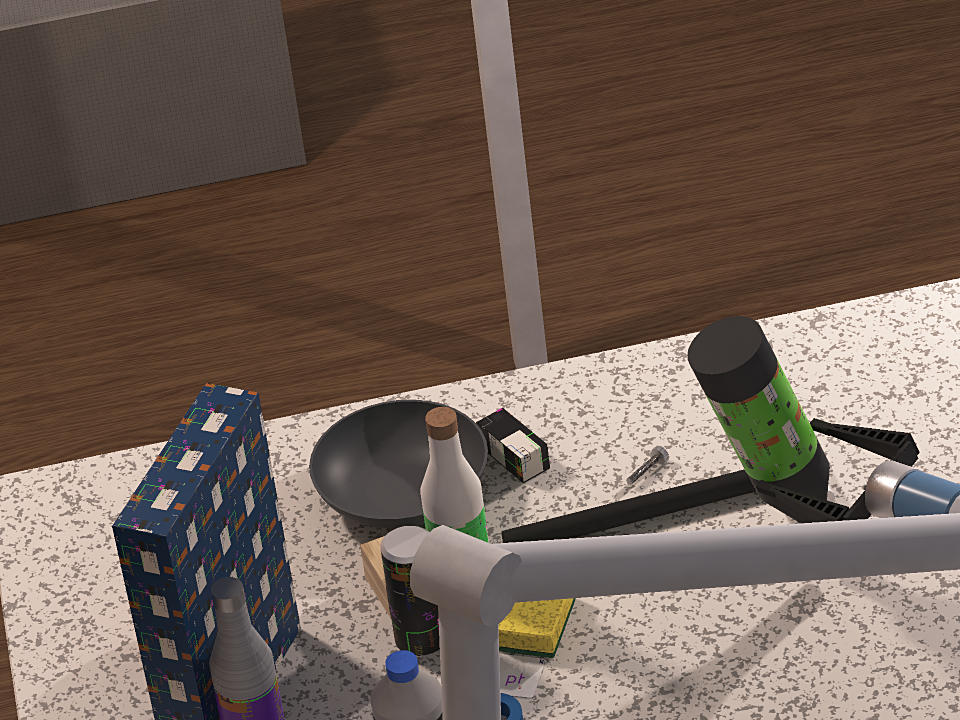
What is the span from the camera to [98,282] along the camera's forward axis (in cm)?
556.0

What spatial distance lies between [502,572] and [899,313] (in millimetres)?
1021

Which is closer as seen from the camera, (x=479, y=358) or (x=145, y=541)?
(x=145, y=541)

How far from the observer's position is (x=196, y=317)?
215.34 inches

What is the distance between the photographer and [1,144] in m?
5.597

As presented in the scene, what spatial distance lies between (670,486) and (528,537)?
0.170m

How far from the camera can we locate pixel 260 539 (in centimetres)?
346.7

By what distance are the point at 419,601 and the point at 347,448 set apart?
31.5 centimetres

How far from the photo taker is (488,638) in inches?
119.36

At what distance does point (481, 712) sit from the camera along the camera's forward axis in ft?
10.072

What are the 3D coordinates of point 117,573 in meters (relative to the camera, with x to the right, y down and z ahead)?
(-0.371, 0.219, 3.692)

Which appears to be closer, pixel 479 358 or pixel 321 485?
pixel 321 485

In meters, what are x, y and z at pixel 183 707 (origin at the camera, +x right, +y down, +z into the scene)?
(-0.281, 0.329, 3.411)

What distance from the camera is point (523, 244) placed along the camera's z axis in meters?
5.124

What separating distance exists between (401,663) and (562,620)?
0.853 feet

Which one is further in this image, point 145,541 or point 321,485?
point 321,485

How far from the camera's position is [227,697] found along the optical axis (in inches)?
132.81
